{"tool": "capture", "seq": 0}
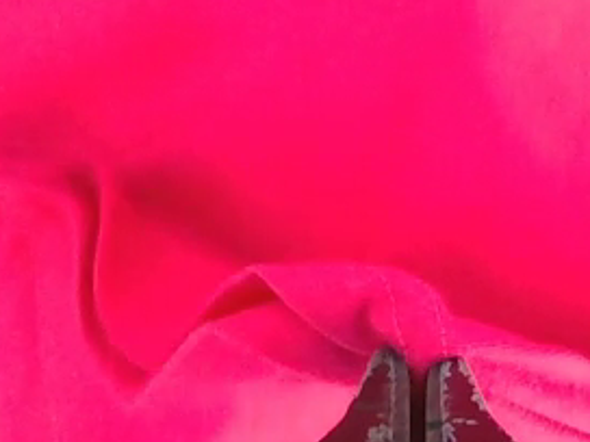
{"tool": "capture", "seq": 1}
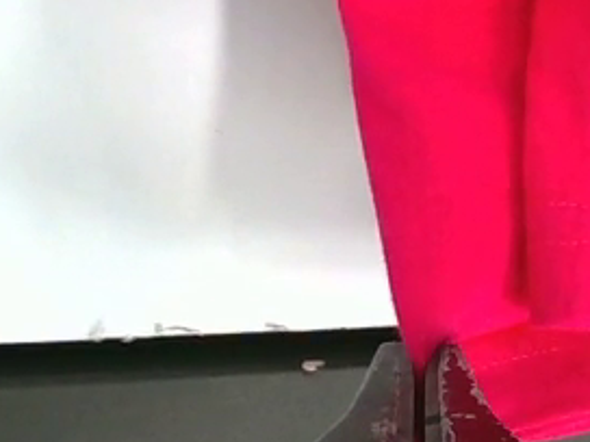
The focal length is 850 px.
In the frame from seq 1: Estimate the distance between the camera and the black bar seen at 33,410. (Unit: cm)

20.8 cm

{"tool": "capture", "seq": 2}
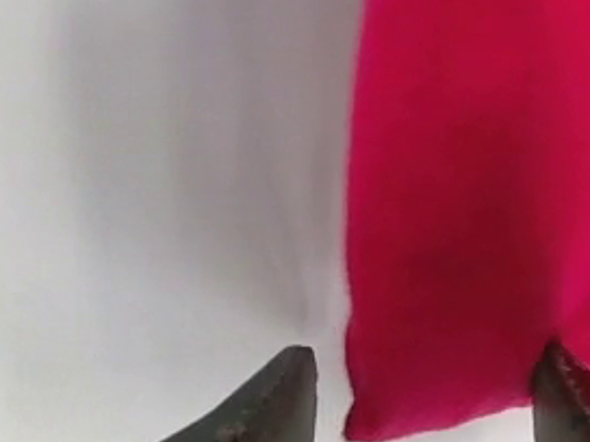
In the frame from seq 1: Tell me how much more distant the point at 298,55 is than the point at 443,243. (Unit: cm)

4.1 cm

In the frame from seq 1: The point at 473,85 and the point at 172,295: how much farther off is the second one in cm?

4.5 cm

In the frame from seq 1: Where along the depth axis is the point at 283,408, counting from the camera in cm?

21.7 cm

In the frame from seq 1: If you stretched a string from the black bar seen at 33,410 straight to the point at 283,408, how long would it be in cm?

5.8 cm

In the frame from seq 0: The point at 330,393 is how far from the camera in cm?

18.8 cm

